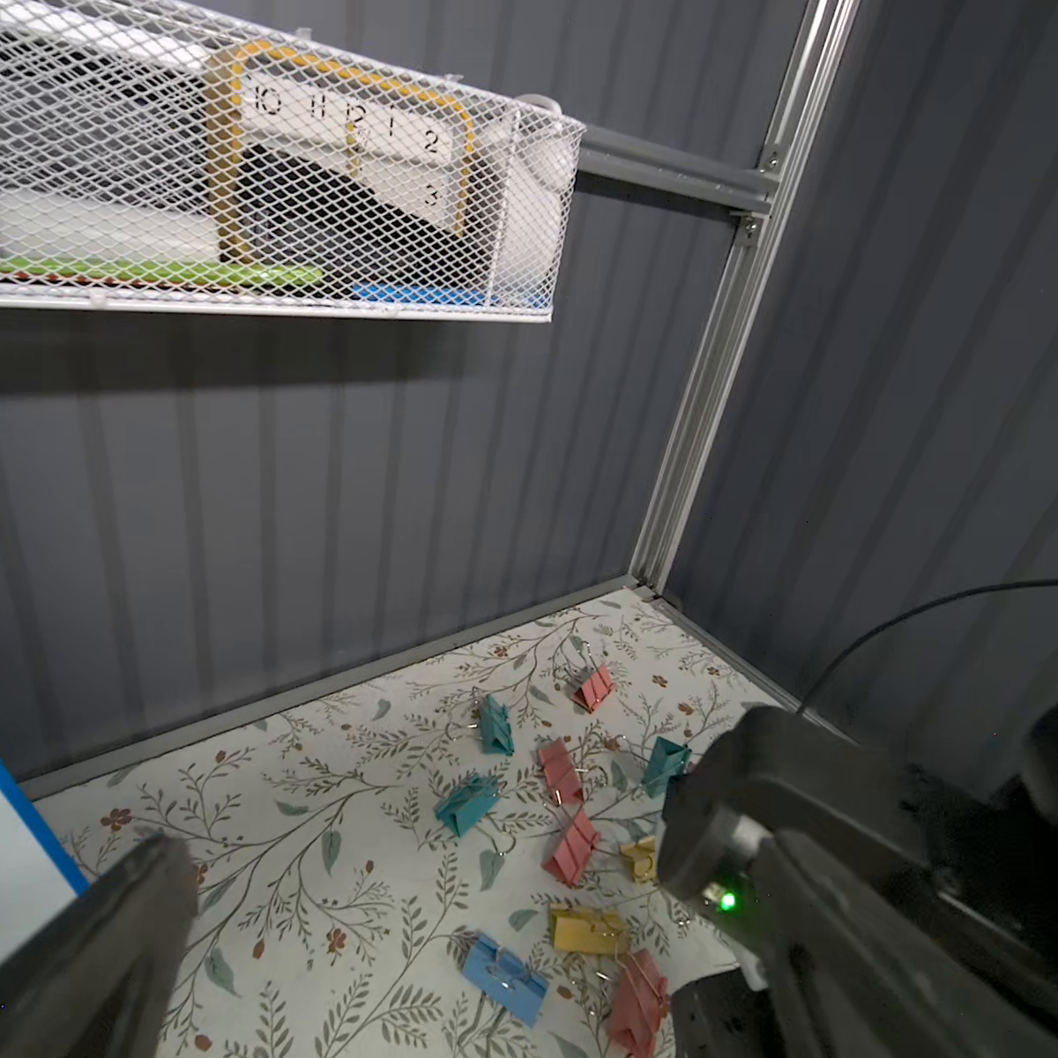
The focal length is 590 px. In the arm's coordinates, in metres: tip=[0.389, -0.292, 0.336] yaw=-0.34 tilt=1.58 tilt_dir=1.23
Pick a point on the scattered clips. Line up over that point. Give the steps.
Scattered clips: pixel (572, 848)
Where the gripper would land: below the picture
Error right in the picture ≈ 0.110 m
Error up in the picture ≈ 0.237 m
Picture right, in the arm's axes = (cos(yaw), sin(yaw)) = (cos(-0.34), sin(-0.34)) = (0.943, -0.333)
Picture up, in the arm's axes = (-sin(yaw), cos(yaw)) = (0.333, 0.943)
Move = error right * picture right + error up * picture up = 0.110 * (0.943, -0.333) + 0.237 * (0.333, 0.943) = (0.183, 0.187) m
Target = tip + move = (0.389, -0.292) + (0.183, 0.187) = (0.572, -0.105) m
Length of the move = sqrt(0.183^2 + 0.187^2) = 0.262 m
Lined up already (within 0.02 m)? 0.262 >= 0.02, so no
